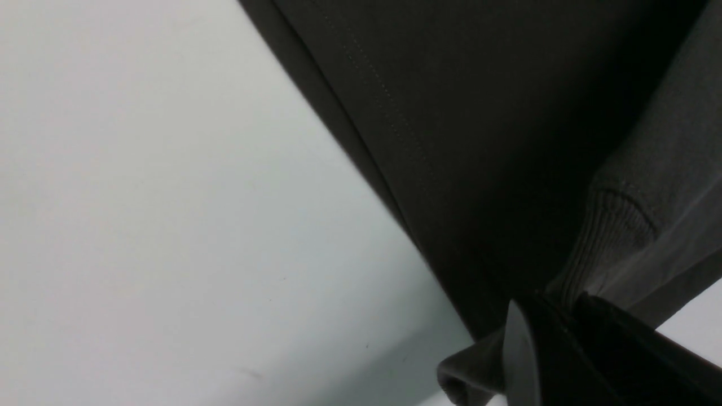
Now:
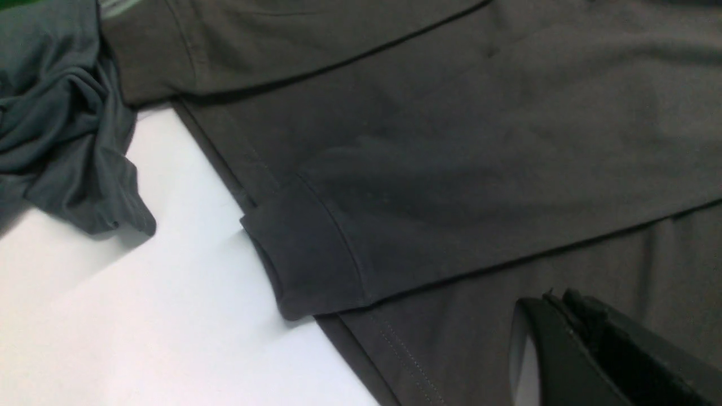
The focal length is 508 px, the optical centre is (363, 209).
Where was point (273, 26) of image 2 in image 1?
out of view
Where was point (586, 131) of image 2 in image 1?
out of view
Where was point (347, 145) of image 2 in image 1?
out of view
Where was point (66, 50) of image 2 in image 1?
out of view
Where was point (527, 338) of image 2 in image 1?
on the gripper
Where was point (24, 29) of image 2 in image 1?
out of view
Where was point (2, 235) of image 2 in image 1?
out of view
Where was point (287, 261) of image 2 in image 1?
out of view
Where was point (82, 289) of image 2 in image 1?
out of view
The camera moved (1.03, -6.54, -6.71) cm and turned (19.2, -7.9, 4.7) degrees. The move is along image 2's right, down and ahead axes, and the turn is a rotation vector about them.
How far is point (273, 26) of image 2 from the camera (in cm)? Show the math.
Match in image 1: out of view, so can't triangulate
Depth ≈ 39.4 cm
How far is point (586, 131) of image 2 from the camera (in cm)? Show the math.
Match in image 1: out of view, so can't triangulate
Depth ≈ 34.7 cm
